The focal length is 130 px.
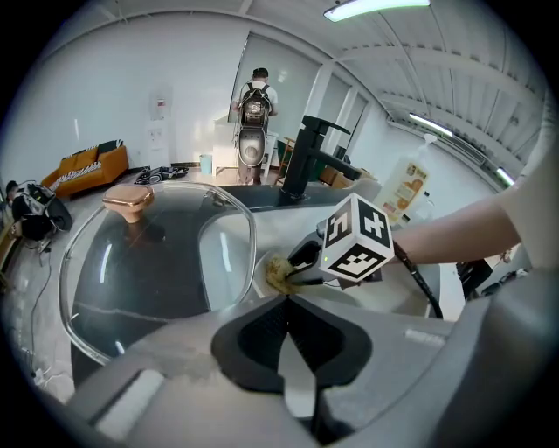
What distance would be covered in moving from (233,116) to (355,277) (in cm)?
266.5

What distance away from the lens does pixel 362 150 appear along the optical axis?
3.293 metres

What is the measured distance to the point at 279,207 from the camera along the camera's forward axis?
0.881 ft

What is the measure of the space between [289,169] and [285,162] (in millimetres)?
1652

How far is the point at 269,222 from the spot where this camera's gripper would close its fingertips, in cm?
16.2

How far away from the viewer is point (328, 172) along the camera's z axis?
276.5 cm

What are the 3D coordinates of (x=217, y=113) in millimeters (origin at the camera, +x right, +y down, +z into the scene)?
(-1030, -1815, 1582)

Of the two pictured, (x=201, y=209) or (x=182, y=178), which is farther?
(x=182, y=178)

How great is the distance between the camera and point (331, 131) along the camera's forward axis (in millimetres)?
2747

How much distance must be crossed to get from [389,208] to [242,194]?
1.370 feet

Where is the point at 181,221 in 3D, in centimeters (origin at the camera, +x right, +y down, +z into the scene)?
(-15.1, -0.8, 16.8)

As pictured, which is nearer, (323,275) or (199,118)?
(323,275)

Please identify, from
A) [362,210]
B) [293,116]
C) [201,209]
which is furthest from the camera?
[293,116]

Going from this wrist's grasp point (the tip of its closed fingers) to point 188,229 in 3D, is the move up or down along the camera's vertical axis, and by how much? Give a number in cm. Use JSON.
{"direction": "up", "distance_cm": 5.0}

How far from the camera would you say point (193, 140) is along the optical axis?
5.538 feet

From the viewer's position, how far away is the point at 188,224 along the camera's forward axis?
0.558 ft

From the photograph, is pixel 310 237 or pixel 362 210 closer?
pixel 362 210

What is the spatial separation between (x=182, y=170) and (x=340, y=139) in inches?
143.71

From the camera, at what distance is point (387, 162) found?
333.9 centimetres

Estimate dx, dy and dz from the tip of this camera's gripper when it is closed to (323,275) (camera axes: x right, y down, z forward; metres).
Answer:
(0.051, 0.016, 0.071)

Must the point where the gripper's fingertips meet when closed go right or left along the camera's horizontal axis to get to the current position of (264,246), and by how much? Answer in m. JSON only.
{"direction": "left", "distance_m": 0.043}

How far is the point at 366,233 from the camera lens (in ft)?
0.356

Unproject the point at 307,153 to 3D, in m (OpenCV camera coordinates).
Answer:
(0.048, -0.145, 0.237)

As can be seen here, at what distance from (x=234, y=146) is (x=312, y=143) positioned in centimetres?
198.2

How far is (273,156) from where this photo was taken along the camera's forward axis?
2.458m

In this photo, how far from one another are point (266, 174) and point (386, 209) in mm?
2258

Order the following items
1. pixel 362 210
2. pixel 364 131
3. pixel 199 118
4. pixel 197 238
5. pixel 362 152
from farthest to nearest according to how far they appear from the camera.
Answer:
pixel 362 152 > pixel 364 131 > pixel 199 118 > pixel 197 238 > pixel 362 210
